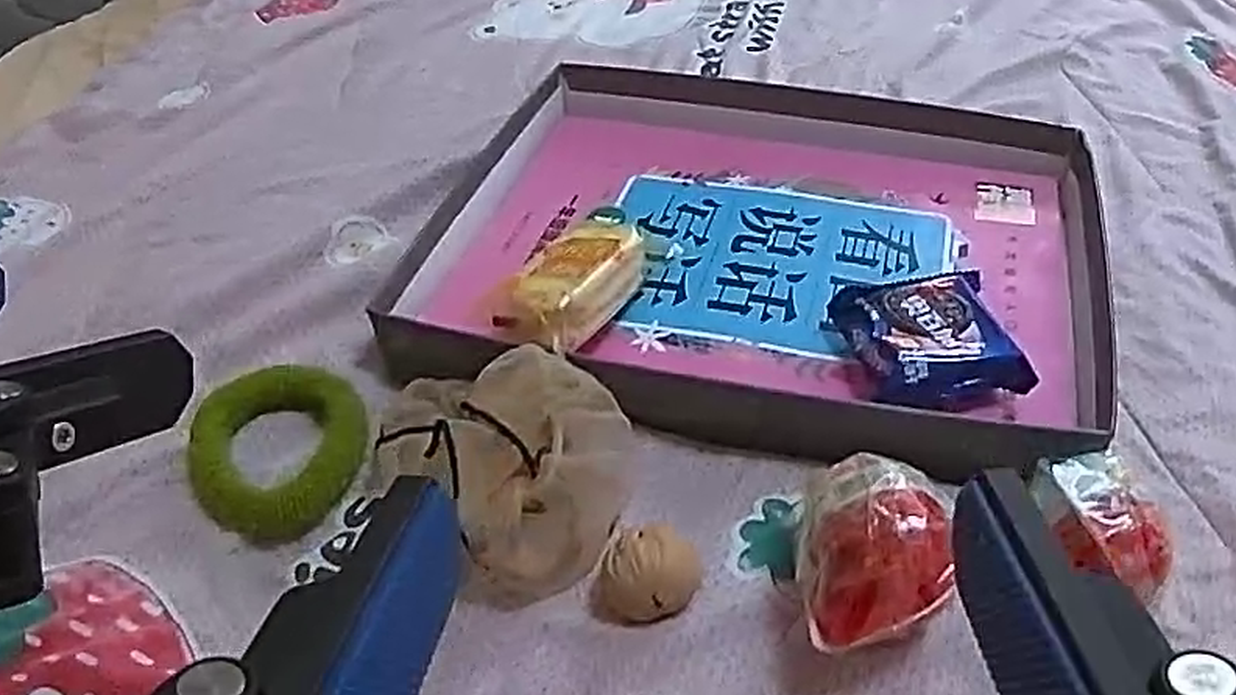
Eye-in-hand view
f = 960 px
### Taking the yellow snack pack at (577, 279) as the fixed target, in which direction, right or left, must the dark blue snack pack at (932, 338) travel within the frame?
left

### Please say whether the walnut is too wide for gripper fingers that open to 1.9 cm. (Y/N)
Y.

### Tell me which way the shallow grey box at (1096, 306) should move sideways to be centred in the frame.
left

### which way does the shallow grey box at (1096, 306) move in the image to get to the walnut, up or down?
down

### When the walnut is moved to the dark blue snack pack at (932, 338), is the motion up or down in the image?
up

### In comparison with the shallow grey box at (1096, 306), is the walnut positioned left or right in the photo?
left

